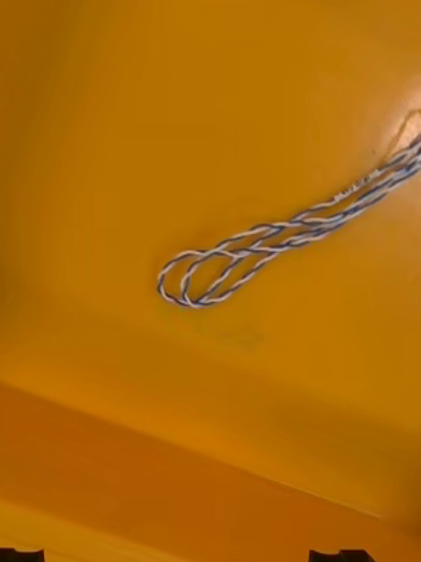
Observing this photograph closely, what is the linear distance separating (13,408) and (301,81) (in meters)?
0.182

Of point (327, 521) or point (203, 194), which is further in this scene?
point (327, 521)

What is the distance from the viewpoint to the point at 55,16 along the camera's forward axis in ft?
0.693

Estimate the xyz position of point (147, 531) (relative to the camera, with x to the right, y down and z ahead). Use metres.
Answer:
(-0.024, 0.097, 0.223)

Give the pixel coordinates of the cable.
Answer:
(309, 219)

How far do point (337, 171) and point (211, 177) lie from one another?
52 mm

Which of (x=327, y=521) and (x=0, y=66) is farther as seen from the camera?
(x=327, y=521)

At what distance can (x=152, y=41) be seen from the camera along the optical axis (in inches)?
8.55

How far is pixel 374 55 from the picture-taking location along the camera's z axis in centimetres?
22.7

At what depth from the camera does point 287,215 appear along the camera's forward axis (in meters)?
0.244

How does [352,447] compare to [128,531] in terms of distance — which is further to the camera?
[352,447]

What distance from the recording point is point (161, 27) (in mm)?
216

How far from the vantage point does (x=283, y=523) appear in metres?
0.266

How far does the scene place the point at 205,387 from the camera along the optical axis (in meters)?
0.267

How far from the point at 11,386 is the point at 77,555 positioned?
8.2 cm

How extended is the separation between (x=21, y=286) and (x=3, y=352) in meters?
0.033

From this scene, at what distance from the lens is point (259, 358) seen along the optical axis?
26.5 cm

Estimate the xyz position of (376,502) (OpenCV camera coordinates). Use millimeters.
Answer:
(84, 113, 299)
